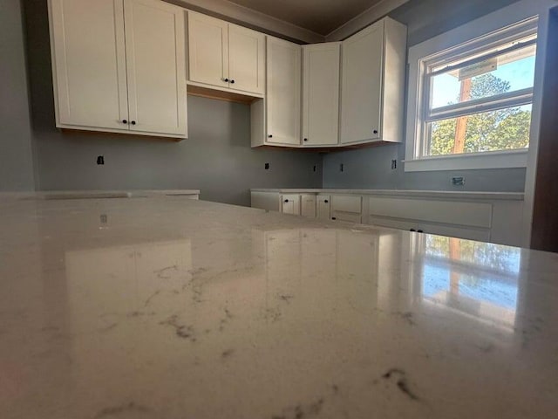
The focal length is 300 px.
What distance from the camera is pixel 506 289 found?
0.28 m

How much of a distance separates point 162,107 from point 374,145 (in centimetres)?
210

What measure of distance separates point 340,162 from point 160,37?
2280mm

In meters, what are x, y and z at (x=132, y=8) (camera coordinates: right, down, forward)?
(-1.20, -1.64, 2.43)

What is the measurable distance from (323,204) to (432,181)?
3.25 feet

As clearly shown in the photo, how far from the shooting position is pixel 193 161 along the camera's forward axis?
3.12 metres

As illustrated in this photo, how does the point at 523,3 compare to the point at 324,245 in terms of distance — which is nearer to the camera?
the point at 324,245

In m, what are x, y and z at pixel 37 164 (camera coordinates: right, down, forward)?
(-1.98, -0.37, 2.43)

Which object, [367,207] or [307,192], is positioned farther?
[307,192]

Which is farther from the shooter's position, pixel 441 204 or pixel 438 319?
pixel 441 204

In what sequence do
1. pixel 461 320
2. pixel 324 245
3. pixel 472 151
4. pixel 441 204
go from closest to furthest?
pixel 461 320, pixel 324 245, pixel 441 204, pixel 472 151

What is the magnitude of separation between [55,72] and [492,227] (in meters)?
3.17

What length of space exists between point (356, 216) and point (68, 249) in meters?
2.43

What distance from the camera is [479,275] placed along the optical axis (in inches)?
12.5

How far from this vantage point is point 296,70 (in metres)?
3.24

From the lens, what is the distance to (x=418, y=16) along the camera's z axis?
2689 mm

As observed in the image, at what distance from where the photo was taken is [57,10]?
2188 millimetres

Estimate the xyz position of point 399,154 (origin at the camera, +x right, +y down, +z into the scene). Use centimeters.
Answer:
(119, -55, 293)

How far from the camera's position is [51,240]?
1.51ft

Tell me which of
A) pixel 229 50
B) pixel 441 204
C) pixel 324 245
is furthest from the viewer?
pixel 229 50

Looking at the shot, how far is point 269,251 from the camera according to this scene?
0.41 meters

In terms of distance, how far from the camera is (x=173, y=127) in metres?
2.69

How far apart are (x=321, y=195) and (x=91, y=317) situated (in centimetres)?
281
